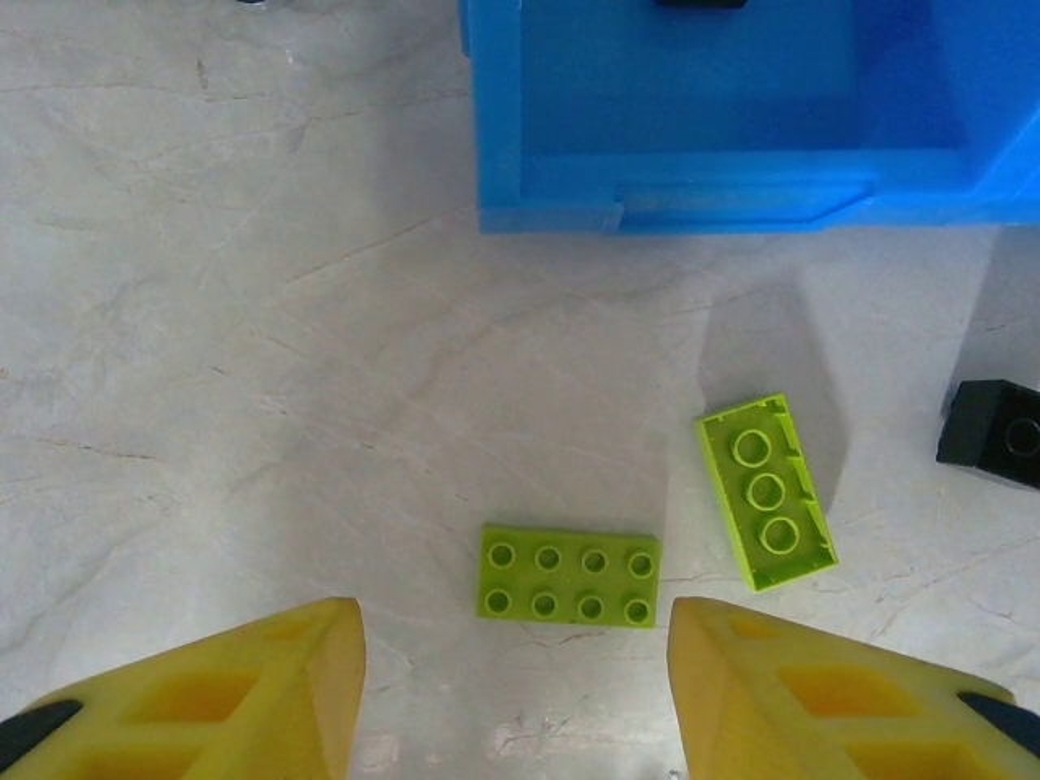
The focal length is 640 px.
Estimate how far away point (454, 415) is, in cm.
23.1
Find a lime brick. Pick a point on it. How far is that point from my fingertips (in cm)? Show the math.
Where the fingertips would meet: pixel (516, 633), depth: about 9.3 cm
Lime brick: pixel (540, 576), depth: about 22.1 cm
Forward = object depth - fingertip depth = 22.1 - 9.3 = 12.8 cm
Right of the fingertips: about 0.9 cm
Down from the fingertips: about 2.8 cm
Total distance = sqrt(forward^2 + right^2 + down^2) = sqrt(12.8^2 + 0.9^2 + 2.8^2) = 13.1 cm
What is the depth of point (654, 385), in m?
0.23
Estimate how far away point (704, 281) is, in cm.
23.4
